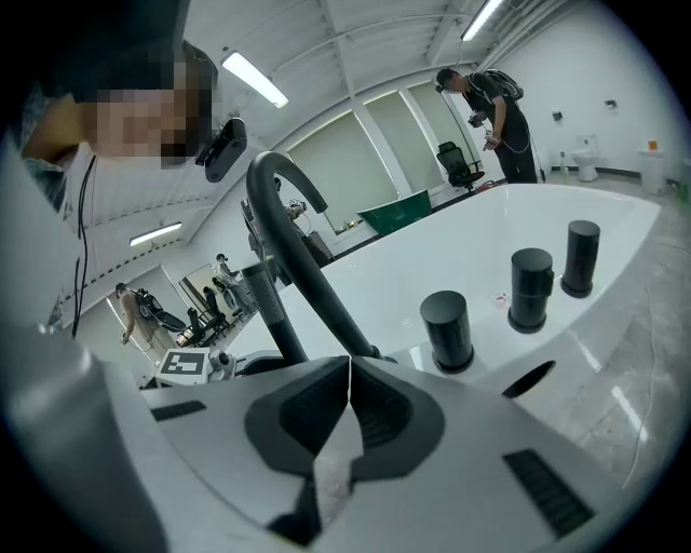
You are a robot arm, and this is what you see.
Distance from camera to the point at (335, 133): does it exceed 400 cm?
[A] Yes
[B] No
B

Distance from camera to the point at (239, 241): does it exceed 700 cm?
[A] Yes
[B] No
B

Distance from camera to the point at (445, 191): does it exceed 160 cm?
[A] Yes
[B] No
A

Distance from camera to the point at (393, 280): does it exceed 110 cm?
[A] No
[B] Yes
A

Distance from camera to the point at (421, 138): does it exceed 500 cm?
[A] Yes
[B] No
B

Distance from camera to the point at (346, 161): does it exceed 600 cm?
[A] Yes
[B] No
B

